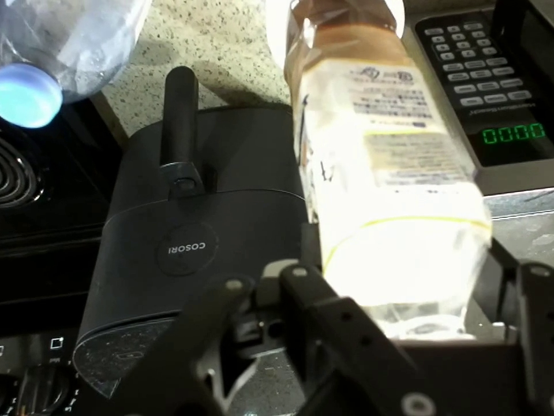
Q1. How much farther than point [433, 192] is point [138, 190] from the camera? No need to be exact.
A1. 34 cm

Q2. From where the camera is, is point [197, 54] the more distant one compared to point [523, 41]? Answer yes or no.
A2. Yes

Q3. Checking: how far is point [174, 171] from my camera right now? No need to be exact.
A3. 42 cm

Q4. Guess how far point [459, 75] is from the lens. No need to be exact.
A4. 34 cm

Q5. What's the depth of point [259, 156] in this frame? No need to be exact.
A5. 47 cm

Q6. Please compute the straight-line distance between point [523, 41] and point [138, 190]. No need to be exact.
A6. 40 cm

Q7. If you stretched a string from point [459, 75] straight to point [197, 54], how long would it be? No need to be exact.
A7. 29 cm

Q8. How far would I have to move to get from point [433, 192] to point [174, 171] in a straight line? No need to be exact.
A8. 32 cm

